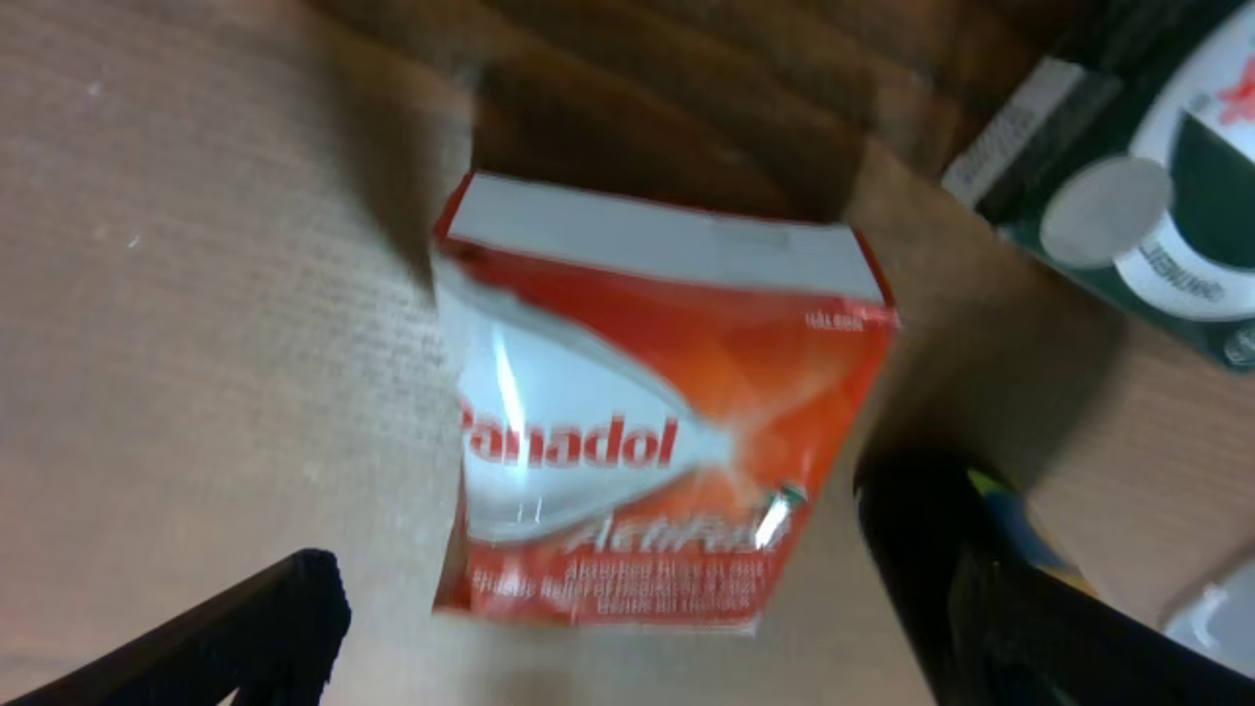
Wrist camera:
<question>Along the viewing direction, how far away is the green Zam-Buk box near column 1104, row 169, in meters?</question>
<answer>0.092</answer>
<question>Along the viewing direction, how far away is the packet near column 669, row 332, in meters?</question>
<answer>0.092</answer>
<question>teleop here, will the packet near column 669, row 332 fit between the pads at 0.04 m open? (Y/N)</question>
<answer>N.</answer>
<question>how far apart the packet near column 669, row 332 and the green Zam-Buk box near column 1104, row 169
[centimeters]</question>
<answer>6.8</answer>
